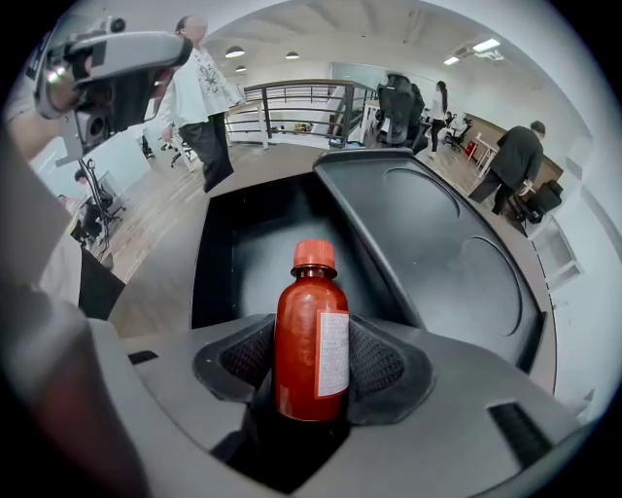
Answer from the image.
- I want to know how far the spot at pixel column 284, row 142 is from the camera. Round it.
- Roughly 7 feet
